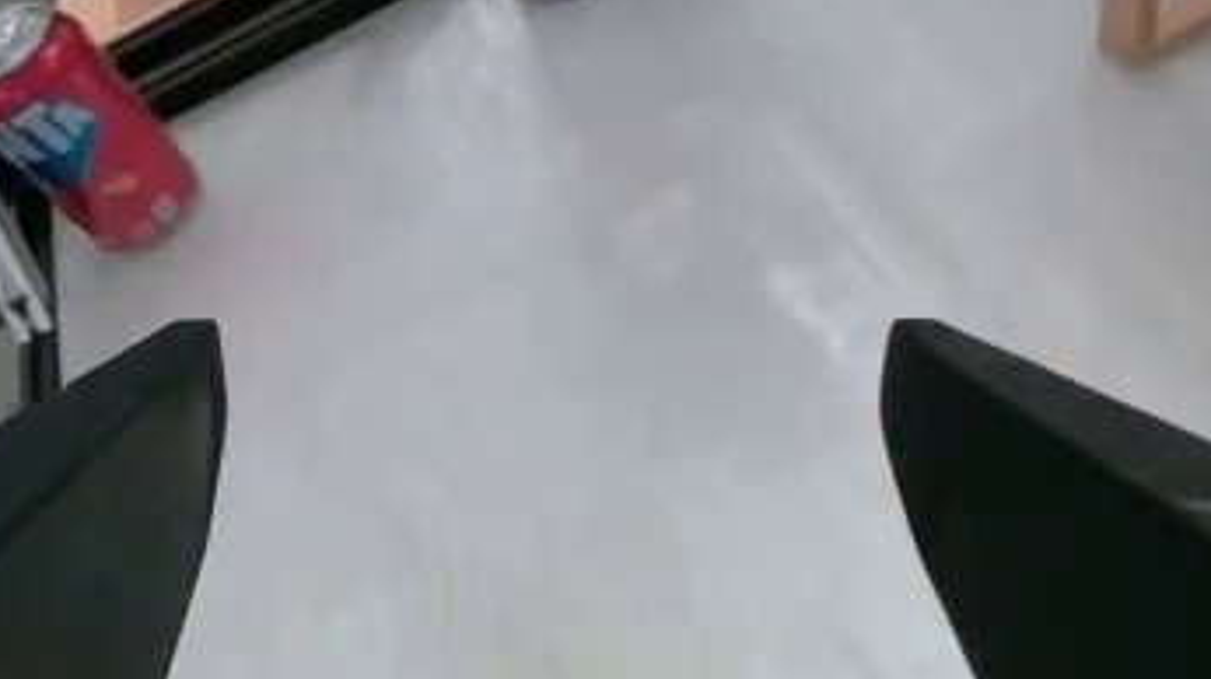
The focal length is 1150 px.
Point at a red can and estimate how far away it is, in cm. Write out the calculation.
Pixel: (50, 103)
Endpoints: (29, 170), (121, 78)
Span in pixels = √((121 - 29)² + (170 - 78)²) = 130 px
Actual span ≈ 5.9 cm
Distance from the camera = focal length × actual span / span in pixels = 1150 × 5.9 / 130 = 52.2 cm
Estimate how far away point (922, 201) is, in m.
0.426
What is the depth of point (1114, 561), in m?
0.077
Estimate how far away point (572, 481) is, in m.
0.409
